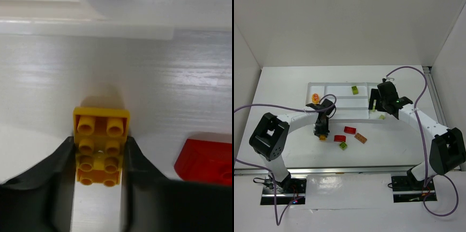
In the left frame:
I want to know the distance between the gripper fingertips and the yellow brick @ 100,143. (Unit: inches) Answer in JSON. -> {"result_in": 0.7}
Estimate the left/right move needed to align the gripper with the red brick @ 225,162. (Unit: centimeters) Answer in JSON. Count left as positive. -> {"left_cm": -8.4}
